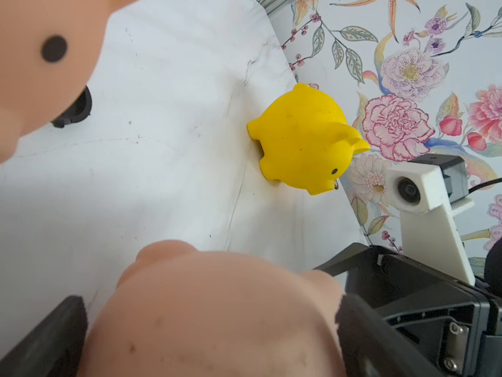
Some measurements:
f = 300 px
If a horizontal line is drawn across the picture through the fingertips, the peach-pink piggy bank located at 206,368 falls below it.
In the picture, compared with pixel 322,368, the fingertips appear higher.
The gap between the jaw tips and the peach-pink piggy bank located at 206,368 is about 2.7 centimetres.
